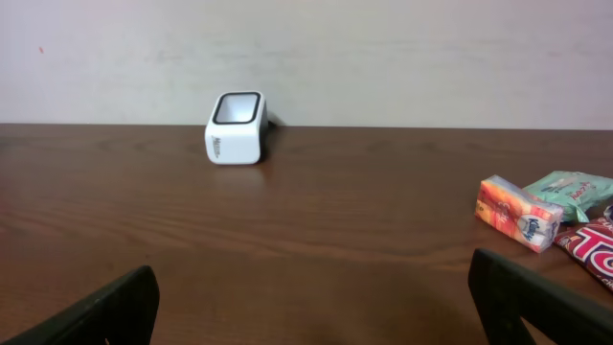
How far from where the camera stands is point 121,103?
65.9 cm

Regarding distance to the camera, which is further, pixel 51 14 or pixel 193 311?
pixel 51 14

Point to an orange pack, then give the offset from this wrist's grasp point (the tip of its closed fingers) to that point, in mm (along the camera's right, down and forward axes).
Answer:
[517, 213], offset (214, 7, 213)

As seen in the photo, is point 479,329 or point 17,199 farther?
point 17,199

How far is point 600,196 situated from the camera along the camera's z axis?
33.2cm

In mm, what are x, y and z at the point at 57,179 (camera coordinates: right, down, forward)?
(-397, 14, 497)

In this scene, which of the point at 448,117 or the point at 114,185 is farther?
the point at 448,117

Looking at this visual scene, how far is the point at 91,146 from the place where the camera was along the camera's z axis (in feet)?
1.971

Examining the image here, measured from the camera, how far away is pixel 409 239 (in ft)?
1.119

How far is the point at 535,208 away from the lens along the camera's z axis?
0.295 m

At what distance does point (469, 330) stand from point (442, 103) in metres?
0.421

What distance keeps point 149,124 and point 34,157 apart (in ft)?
0.685

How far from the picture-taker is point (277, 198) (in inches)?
16.58

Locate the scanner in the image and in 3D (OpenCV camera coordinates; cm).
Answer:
(237,140), at (-9.9, -4.6, 46.4)

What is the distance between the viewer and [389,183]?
43.7 centimetres

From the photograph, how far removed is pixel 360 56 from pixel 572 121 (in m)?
0.392

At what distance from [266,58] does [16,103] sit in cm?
60.2

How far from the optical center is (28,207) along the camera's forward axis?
435mm

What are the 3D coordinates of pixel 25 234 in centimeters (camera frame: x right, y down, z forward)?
(-34.6, 7.9, 38.3)
